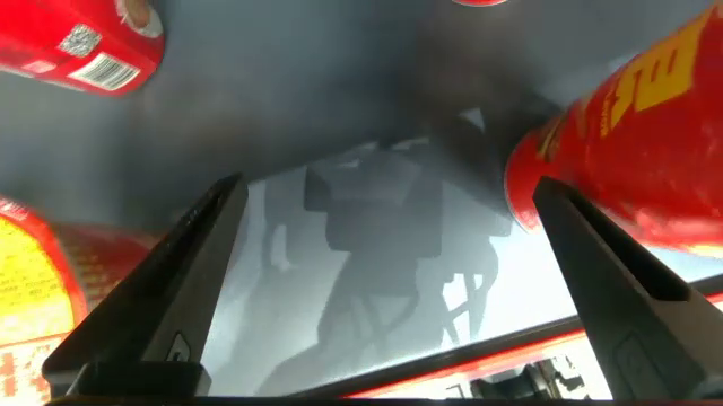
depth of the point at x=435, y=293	202 mm
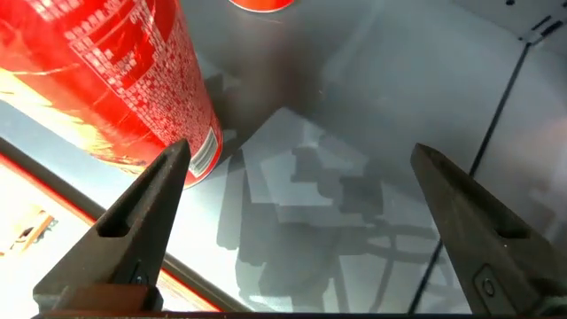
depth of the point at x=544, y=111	239 mm
